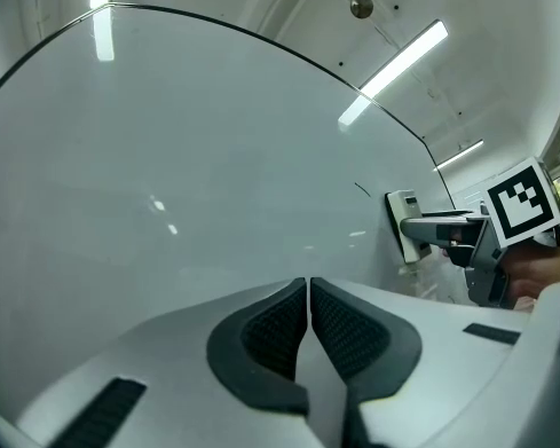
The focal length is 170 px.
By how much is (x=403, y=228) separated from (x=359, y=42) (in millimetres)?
2605

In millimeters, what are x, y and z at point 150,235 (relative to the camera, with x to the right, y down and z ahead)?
(-95, 11, 115)

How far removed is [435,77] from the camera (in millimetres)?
1399

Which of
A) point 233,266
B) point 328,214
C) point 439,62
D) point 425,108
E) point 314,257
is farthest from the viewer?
point 425,108

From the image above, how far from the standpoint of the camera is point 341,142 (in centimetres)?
25.7

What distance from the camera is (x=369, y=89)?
4.408ft

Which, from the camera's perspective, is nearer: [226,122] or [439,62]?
[226,122]

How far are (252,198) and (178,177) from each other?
2.66 inches

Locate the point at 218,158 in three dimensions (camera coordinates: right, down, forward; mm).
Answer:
(-60, -61, 155)

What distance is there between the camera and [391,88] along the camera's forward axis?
5.875 ft

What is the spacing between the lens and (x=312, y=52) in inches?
58.24

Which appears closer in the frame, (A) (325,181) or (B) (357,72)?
(A) (325,181)

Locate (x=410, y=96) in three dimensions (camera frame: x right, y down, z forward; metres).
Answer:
(2.080, -2.012, 1.839)

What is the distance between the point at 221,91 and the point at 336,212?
0.702 ft

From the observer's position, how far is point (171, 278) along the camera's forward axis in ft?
0.373

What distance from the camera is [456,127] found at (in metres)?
2.111

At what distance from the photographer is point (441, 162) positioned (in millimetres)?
3086

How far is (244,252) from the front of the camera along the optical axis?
14.2 cm

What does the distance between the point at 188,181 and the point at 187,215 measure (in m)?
0.030

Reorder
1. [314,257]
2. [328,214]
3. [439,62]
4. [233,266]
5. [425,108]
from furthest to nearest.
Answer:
[425,108]
[439,62]
[328,214]
[314,257]
[233,266]

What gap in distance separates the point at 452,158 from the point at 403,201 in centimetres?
502.4

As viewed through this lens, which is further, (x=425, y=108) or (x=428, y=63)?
(x=425, y=108)

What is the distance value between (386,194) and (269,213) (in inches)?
8.91
